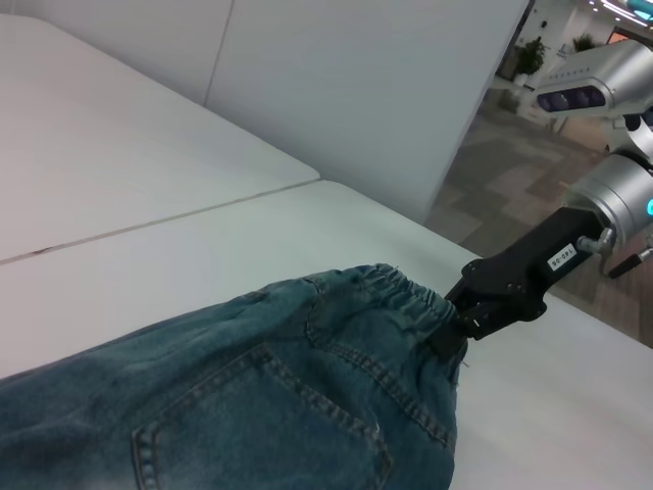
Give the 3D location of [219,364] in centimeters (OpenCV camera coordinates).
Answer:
(-5.8, 6.9, 36.4)

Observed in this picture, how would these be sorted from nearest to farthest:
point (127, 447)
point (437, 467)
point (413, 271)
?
point (127, 447) < point (437, 467) < point (413, 271)

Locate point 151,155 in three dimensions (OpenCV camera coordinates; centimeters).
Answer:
(-18.2, -10.0, 67.7)

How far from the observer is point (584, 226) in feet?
1.409

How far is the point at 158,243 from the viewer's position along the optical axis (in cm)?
51.4

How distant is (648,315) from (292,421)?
2844 mm

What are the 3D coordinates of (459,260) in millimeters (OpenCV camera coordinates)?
(164, 15, 730)

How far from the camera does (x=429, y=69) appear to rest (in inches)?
30.96

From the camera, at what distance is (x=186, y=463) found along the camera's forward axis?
31.6 cm

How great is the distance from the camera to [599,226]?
43.2 centimetres

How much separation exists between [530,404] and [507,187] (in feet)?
11.293

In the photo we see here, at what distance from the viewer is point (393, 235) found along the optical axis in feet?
2.378

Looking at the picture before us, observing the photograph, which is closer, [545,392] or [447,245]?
[545,392]

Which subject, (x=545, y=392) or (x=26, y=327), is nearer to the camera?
(x=26, y=327)

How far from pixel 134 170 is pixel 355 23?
0.364 meters

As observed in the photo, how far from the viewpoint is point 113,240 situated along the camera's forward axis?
0.494 metres

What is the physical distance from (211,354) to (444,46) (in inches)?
21.91

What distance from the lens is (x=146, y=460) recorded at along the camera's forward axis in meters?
0.308

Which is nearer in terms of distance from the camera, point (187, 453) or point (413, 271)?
point (187, 453)

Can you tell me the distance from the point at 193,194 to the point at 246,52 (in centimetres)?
33.6

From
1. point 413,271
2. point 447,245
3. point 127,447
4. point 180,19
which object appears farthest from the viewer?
point 180,19

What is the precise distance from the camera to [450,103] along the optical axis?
78.7 centimetres

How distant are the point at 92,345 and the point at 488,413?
28.5 centimetres
